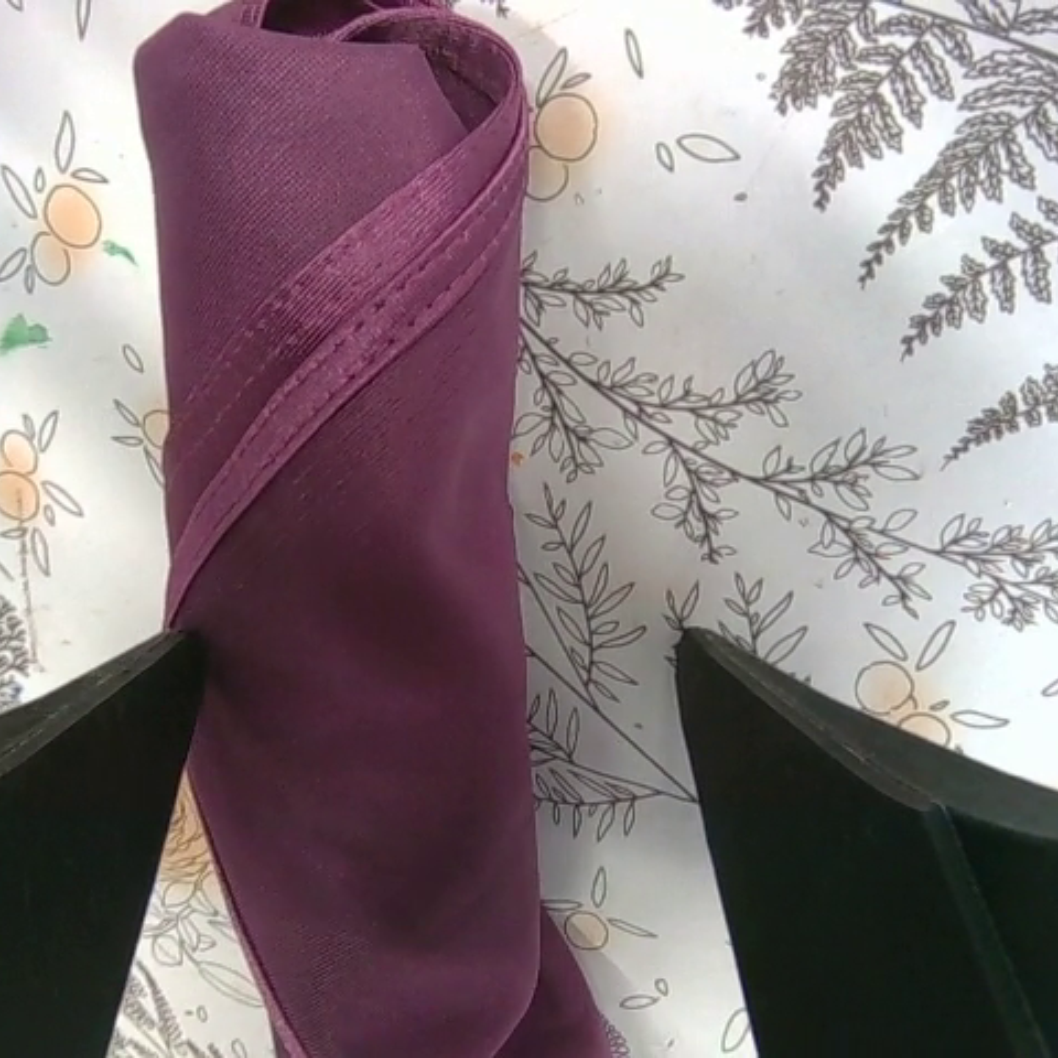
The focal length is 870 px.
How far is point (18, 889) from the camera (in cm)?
8.7
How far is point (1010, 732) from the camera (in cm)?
14.0
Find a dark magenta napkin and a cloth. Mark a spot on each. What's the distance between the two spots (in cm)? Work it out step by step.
Dark magenta napkin: at (338, 144), depth ≈ 11.5 cm
Cloth: at (735, 441), depth ≈ 14.0 cm
Difference across the image ≈ 7.1 cm
Depth difference = 14.0 − 11.5 = 2.5 cm
Straight-line distance = √(difference across the image² + depth difference²) = √(7.1² + 2.5²) = 7.5 cm
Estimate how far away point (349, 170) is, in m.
0.115
